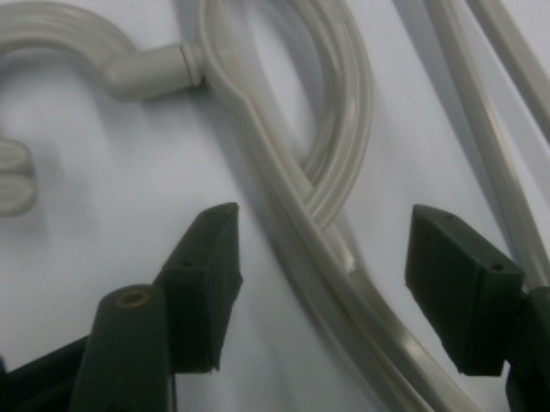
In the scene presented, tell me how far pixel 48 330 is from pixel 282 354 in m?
0.067

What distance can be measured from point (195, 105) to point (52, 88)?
46 millimetres

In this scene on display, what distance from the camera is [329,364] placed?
0.114 metres

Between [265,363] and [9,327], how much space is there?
0.237 feet

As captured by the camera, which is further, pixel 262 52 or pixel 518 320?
pixel 262 52

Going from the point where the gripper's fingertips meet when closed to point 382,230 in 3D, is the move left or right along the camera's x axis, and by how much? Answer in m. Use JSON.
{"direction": "right", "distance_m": 0.024}

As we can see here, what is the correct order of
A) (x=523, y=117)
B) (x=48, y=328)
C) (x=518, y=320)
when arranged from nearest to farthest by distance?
(x=518, y=320)
(x=48, y=328)
(x=523, y=117)

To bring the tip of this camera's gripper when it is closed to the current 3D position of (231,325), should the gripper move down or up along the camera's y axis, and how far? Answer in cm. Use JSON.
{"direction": "down", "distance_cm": 3.0}

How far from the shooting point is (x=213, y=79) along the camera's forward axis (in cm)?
11.4

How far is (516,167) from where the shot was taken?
0.145m

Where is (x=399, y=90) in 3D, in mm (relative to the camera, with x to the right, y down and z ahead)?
(50, -46, 146)

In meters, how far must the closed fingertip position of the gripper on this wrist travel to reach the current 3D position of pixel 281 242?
0.016

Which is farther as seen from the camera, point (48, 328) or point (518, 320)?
point (48, 328)

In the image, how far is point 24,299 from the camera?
0.354ft

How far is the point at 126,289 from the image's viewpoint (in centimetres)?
6.6

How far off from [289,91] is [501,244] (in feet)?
0.316

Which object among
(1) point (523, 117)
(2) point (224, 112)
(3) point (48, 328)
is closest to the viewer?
(3) point (48, 328)

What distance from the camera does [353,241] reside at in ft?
0.416

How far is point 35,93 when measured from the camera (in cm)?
12.4

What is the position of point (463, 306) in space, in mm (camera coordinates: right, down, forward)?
(38, 20, 73)

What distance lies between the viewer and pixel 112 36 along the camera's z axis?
124 millimetres

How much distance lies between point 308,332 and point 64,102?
0.109 meters

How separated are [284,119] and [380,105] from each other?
3.9 centimetres

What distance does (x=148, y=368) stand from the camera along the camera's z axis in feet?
0.164

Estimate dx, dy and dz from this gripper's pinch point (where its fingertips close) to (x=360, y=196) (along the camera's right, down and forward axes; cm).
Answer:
(1.7, -1.0, 2.0)

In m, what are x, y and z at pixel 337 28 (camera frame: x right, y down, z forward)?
(0.022, -0.063, 0.131)

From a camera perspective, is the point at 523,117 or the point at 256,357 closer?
the point at 256,357
